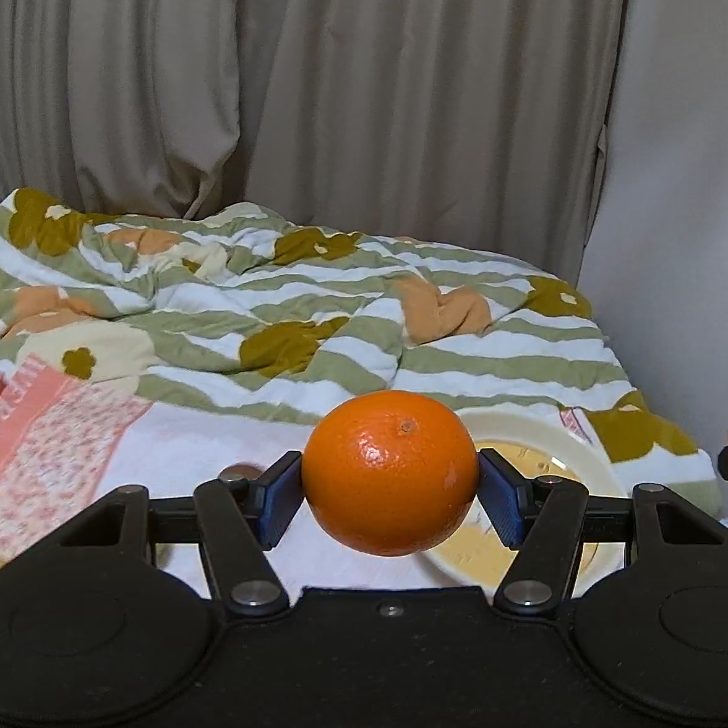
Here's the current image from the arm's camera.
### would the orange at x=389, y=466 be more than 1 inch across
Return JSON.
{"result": true}

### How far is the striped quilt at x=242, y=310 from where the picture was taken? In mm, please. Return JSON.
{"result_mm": 879}

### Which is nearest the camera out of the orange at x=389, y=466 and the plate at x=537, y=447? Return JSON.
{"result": "orange"}

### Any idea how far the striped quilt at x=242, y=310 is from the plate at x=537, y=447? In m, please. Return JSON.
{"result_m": 0.654}

